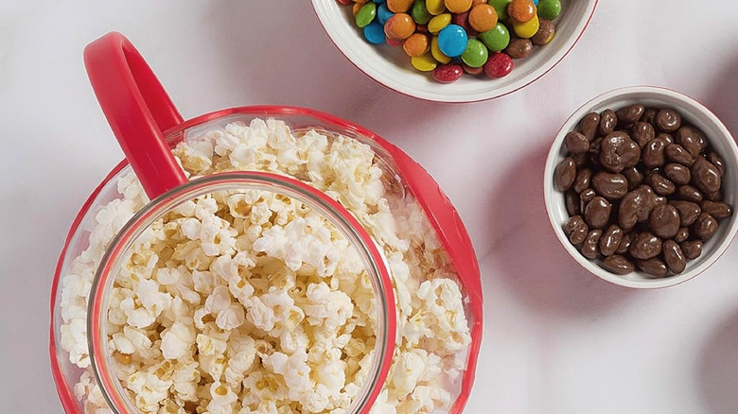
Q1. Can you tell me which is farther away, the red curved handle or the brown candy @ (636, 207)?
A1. That would be the brown candy.

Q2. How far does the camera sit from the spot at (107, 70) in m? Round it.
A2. Roughly 0.53 m.

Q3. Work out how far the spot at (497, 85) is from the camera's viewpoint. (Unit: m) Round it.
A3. The depth is 0.67 m.

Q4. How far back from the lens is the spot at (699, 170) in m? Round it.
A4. About 0.66 m.

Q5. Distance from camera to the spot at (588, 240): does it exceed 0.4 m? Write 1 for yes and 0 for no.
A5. 1

